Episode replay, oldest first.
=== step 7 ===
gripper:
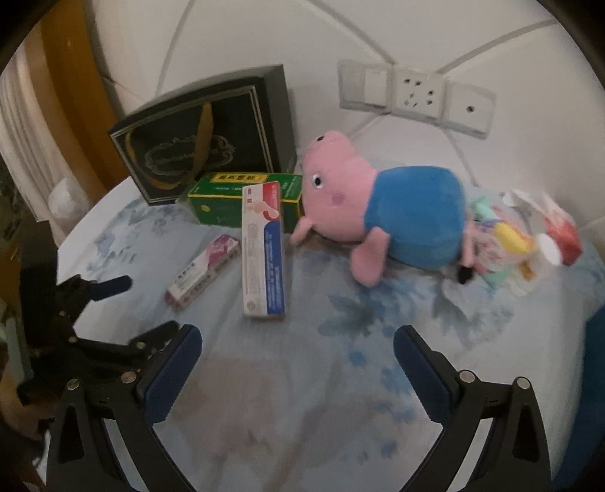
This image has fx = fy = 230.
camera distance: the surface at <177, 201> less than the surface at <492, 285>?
No.

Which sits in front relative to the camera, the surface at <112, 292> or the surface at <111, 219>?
The surface at <112, 292>.

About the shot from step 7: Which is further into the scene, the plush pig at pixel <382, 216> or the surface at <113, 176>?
The surface at <113, 176>.

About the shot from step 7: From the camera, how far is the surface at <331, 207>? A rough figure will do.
Approximately 0.22 meters.

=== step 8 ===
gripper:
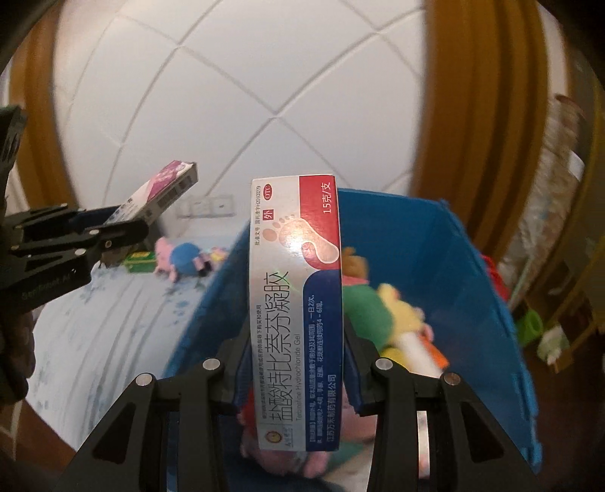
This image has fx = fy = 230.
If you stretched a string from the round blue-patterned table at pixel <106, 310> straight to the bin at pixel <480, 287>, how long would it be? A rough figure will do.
Approximately 0.99 meters.

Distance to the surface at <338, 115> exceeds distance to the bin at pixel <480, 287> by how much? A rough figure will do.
Approximately 0.31 meters.

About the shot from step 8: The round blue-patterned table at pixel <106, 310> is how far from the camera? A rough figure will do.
Approximately 0.58 meters.

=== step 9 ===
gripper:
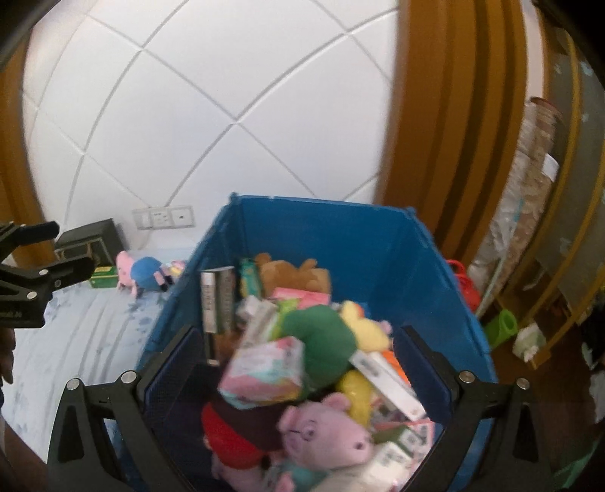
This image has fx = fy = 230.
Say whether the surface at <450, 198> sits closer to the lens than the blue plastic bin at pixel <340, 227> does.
No.

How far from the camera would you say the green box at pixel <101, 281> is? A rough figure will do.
Approximately 0.60 meters.

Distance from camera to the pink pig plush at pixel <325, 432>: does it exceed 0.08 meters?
Yes.

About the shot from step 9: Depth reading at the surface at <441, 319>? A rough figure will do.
Approximately 0.30 meters.

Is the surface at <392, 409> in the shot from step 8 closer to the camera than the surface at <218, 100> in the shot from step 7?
Yes.

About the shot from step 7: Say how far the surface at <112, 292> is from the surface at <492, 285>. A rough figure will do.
Approximately 0.44 meters.

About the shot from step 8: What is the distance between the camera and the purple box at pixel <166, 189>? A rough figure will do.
Approximately 0.15 meters.

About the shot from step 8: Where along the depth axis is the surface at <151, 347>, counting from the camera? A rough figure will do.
Approximately 0.51 meters.

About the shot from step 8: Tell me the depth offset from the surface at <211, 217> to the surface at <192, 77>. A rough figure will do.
Approximately -0.32 meters.

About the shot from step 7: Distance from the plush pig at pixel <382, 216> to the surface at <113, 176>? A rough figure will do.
Approximately 0.77 meters.

